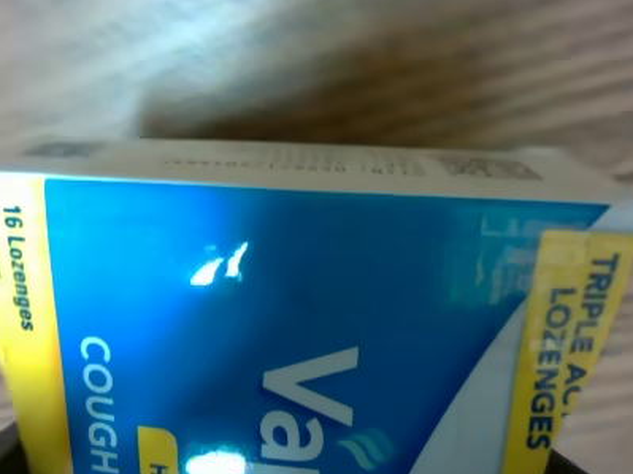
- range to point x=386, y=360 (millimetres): 61
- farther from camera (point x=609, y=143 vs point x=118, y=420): point x=609, y=143
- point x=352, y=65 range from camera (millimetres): 105
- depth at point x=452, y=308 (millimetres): 60
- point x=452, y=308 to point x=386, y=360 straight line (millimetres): 10
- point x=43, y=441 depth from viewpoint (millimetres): 67
